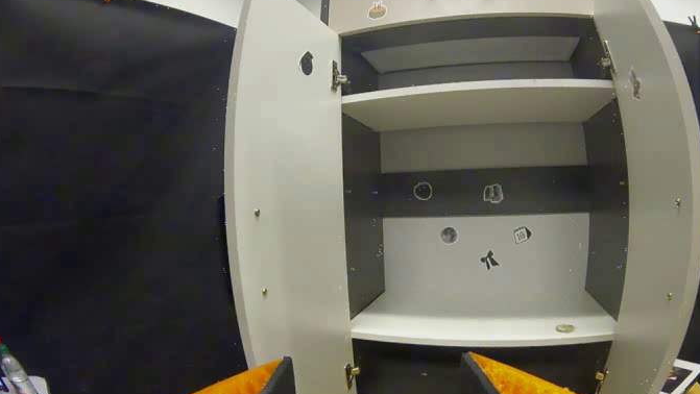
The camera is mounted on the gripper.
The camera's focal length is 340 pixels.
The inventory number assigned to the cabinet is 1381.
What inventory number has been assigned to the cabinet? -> Inventory number 1381
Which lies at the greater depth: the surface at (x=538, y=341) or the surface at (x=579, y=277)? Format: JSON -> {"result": "surface at (x=579, y=277)"}
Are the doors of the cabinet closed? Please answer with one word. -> No
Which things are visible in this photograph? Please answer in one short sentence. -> An open cabinet, shelves, stickers, door hinges, black sheeting, a bottle and orange gripper fingers are visible.
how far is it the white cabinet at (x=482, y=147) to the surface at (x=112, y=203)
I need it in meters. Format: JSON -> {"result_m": 0.949}
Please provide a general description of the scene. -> A pale cabinet stands with both of its doors open, revealing nearly empty shelves and a dark interior band decorated with stickers. Black sheeting hangs beside the cabinet. Two orange-and-black gripper fingers extend into view from the bottom edge.
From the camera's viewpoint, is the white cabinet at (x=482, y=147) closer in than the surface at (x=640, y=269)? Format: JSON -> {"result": false}
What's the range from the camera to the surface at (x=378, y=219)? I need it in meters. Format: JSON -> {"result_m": 0.756}
